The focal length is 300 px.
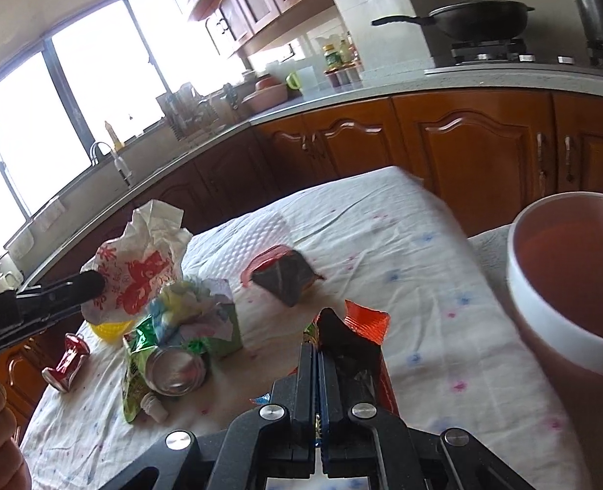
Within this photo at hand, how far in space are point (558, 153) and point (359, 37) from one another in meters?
0.903

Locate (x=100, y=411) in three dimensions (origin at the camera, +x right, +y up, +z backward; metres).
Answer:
(-0.244, -0.190, -0.259)

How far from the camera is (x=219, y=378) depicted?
24.6 centimetres

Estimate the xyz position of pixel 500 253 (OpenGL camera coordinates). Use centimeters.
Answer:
(39.9, -0.9, -51.2)

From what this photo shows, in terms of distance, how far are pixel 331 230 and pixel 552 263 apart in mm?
279

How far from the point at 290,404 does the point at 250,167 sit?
1.550 m

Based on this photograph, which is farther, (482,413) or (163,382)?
(163,382)

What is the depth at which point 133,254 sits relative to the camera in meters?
0.176

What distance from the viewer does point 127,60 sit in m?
1.565

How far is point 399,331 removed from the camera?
0.701ft

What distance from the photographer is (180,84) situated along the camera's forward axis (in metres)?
1.790

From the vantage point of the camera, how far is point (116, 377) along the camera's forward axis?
30.3 centimetres

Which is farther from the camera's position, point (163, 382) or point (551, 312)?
point (163, 382)

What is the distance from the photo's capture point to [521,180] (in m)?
0.584

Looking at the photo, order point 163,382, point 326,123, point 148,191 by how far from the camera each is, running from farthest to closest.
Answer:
1. point 148,191
2. point 326,123
3. point 163,382

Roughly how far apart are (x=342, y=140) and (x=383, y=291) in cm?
89.9

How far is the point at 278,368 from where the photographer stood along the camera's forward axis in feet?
0.756

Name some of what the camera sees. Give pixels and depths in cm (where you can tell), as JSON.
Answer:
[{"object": "pink bin", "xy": [599, 291]}, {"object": "orange snack wrapper", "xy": [367, 325], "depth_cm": 12.4}]
